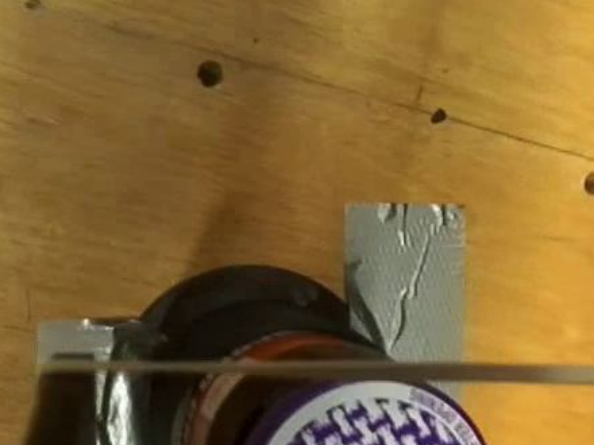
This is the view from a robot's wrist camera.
The distance between the camera and the spot at [250, 157] comes out to 36.8 centimetres.
The camera sees the spot at [107, 177] at a depth of 35.3 centimetres.
The distance from the spot at [107, 177] to the spot at [579, 274] is 18.9 centimetres.
Measured point to point, the spot at [497, 405] and the spot at [235, 193] are 13.2 centimetres apart.
The distance separating the spot at [250, 157] and the spot at [543, 393] is roughly 14.9 centimetres.
The camera is separated from the spot at [235, 193] by 36.6 centimetres.
